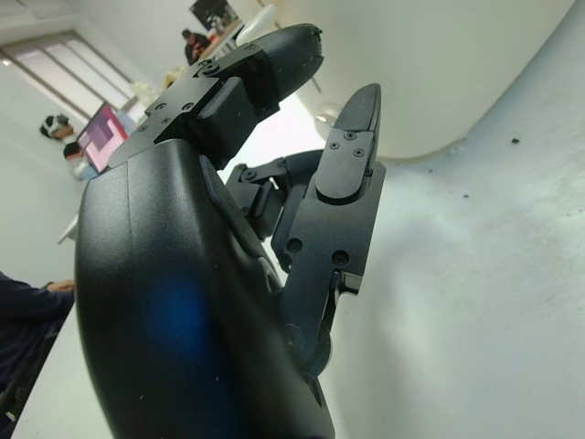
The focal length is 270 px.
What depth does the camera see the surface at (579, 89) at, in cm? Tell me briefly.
The surface at (579, 89) appears at a camera distance of 13.1 centimetres.
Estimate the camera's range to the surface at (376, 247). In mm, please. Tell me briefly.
The surface at (376, 247) has a depth from the camera of 157 millimetres.
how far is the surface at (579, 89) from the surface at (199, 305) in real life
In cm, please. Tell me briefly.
Going straight from the surface at (199, 305) to the surface at (579, 89) covers 20.1 centimetres.
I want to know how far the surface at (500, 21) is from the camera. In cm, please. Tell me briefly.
The surface at (500, 21) is at a depth of 13.3 centimetres.
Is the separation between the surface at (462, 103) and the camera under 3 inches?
No.
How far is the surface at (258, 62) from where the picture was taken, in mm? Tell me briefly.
Along the camera's viewing axis, the surface at (258, 62) is 78 millimetres out.
